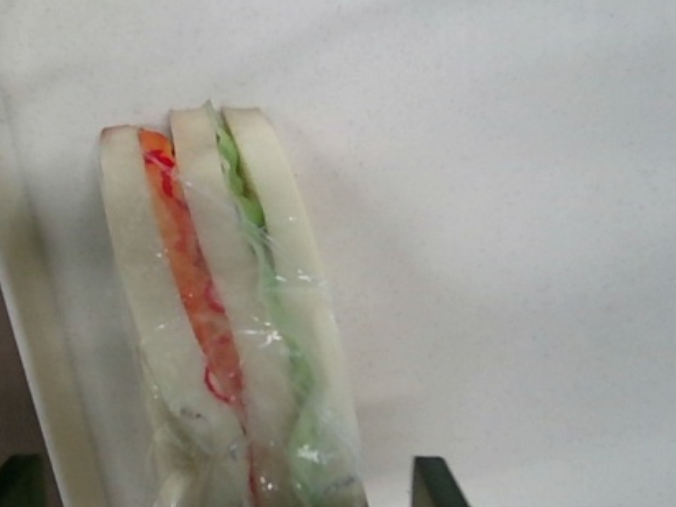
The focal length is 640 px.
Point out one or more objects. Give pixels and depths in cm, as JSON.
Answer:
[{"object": "tray", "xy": [540, 190], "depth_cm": 20.2}, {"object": "sandwich", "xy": [237, 405], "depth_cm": 14.5}]

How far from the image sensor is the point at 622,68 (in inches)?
7.72

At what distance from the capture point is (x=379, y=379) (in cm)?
21.2

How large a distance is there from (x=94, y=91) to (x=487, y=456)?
17.5cm

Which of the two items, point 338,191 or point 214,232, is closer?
point 214,232

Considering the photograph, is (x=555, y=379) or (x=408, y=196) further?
(x=555, y=379)

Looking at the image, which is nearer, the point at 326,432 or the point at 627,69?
the point at 326,432

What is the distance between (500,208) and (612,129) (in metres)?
0.040

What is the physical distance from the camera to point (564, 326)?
21.5 centimetres

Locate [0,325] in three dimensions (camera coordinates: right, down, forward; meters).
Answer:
(-0.108, 0.023, 0.194)

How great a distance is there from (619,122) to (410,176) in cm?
6.5

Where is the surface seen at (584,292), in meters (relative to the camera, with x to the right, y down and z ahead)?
(0.079, 0.013, 0.213)

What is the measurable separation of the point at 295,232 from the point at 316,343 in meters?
0.031

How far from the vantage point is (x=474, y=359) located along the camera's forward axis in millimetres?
214

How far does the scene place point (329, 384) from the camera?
0.494ft

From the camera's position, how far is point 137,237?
0.163 meters

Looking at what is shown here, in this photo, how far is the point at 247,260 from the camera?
0.161 m

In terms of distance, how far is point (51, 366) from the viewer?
0.195m
